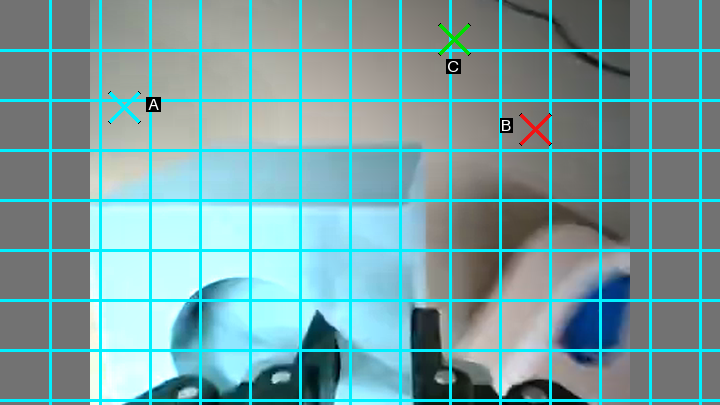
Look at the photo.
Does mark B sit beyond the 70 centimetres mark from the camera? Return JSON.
{"answer": false}
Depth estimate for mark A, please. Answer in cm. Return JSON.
{"answer_cm": 46.0}
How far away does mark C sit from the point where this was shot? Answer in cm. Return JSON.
{"answer_cm": 43.5}
